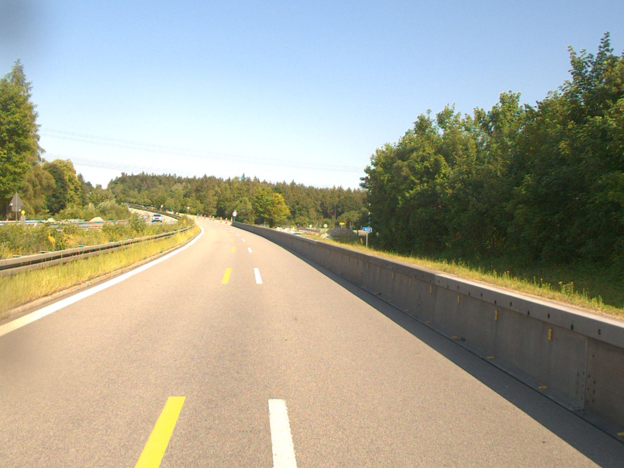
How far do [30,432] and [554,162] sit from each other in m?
26.6

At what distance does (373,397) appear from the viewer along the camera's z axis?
6.45 metres

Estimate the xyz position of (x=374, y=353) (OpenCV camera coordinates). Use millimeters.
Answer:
(725, 1321, 8549)

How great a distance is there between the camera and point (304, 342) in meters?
9.35

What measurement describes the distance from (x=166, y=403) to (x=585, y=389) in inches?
139

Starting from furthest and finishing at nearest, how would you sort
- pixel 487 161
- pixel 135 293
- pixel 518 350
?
pixel 487 161
pixel 135 293
pixel 518 350

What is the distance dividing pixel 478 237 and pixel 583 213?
31.3ft

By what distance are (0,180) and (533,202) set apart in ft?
142

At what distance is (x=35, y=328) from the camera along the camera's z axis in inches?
399

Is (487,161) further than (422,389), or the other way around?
(487,161)

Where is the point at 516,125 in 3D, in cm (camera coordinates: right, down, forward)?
(974, -494, 3547)

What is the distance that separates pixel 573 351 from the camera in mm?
6572

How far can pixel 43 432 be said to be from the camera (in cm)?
517

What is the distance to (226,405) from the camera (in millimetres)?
6108

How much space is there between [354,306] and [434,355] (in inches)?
193

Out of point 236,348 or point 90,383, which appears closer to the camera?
point 90,383

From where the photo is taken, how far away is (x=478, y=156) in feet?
134

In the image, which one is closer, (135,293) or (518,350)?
(518,350)

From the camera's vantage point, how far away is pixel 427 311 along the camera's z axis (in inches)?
458

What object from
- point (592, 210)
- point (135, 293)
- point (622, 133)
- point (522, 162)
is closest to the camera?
point (135, 293)

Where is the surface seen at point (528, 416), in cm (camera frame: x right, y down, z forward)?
(171, 138, 593)

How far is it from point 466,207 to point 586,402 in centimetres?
3454

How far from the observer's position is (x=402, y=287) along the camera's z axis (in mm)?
13618
